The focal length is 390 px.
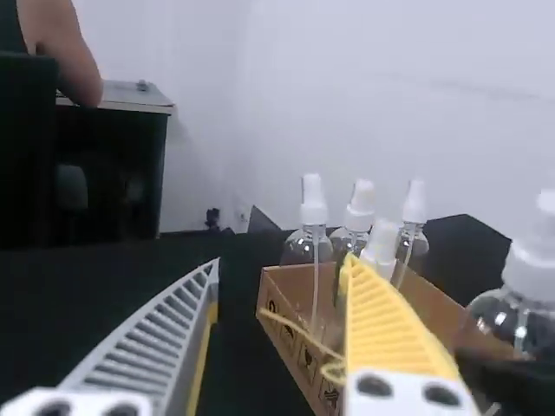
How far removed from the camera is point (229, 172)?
165.4 centimetres

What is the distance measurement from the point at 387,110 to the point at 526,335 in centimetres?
74.5

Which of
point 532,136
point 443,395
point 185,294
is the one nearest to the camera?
point 443,395

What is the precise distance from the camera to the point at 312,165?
1118 millimetres

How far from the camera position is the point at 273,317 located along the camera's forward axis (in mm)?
327

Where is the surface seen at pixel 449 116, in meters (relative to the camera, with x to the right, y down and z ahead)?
(0.336, -0.157, 0.726)

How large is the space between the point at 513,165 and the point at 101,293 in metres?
0.622

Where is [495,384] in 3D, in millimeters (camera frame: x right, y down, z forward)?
(96, 77, 165)

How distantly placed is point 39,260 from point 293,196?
0.893m

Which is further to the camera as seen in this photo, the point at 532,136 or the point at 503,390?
the point at 532,136

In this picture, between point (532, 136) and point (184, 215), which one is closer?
point (532, 136)

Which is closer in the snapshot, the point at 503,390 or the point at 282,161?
the point at 503,390

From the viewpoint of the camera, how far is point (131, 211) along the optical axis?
5.442ft

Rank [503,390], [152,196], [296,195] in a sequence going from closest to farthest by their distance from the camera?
[503,390] < [296,195] < [152,196]

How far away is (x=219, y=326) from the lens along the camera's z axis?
342 millimetres

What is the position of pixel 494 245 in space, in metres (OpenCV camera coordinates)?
(0.356, 0.069, 0.618)

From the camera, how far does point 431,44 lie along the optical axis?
2.467 ft

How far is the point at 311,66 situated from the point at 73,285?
91.4cm

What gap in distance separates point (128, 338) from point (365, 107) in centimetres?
90.1

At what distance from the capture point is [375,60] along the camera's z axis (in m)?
0.879

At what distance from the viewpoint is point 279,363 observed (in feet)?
1.032

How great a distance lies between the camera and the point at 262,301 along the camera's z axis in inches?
13.71

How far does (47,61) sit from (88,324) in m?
0.448
